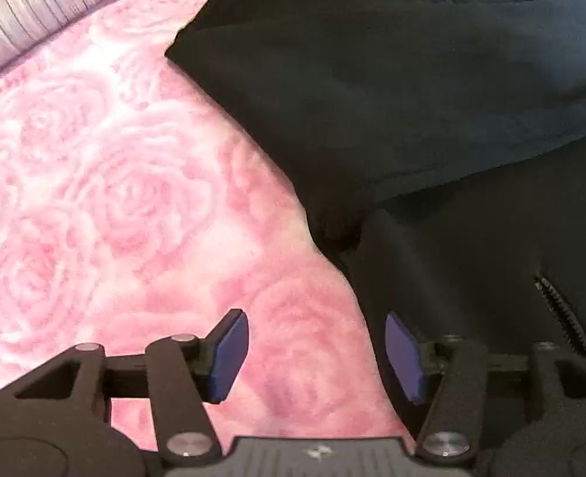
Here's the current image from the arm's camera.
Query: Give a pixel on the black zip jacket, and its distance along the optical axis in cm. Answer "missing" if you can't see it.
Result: column 474, row 84, 24.8 cm
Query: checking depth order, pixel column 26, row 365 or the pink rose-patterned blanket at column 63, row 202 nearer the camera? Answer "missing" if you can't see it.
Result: Pixel column 26, row 365.
